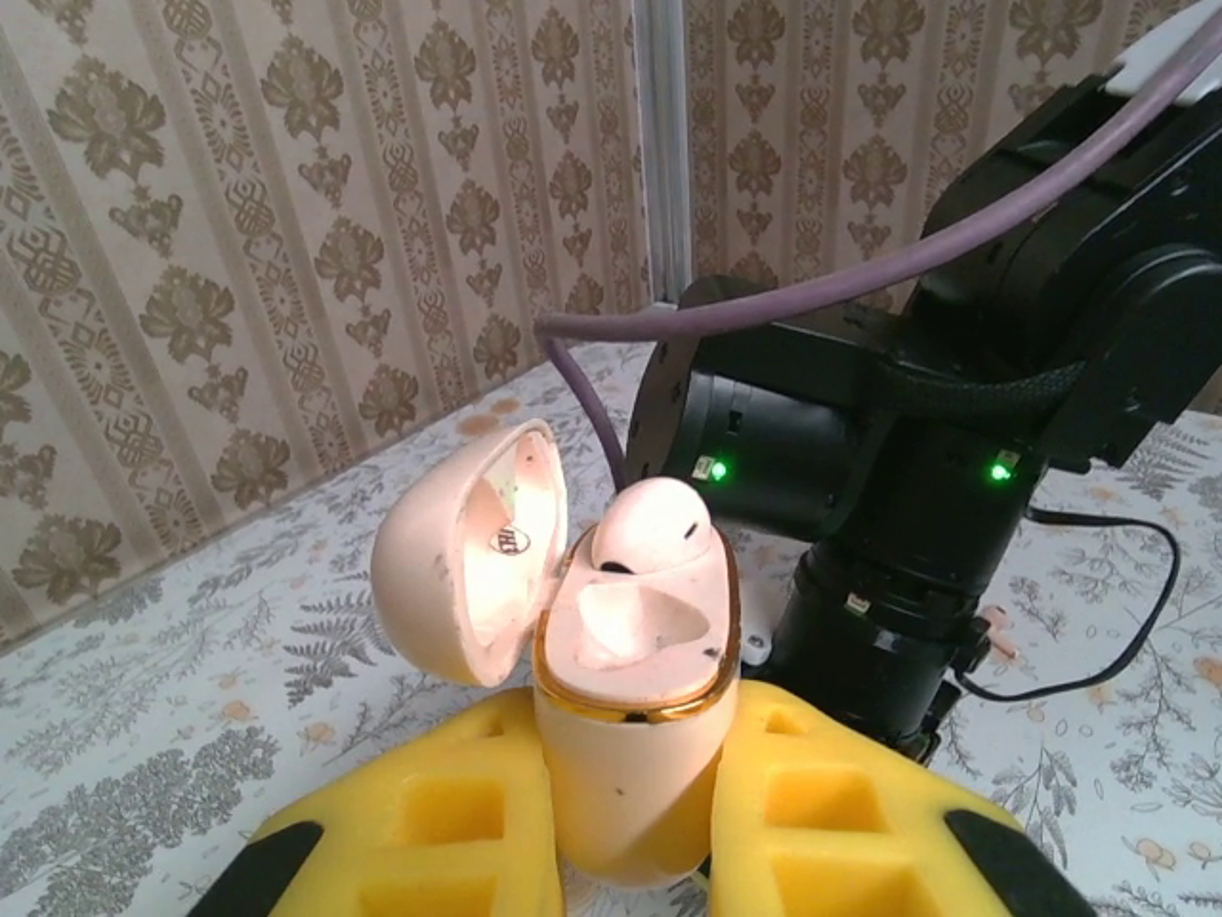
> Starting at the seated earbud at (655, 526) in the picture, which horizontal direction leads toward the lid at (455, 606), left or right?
left
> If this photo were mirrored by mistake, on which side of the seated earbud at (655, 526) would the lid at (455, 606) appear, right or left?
right
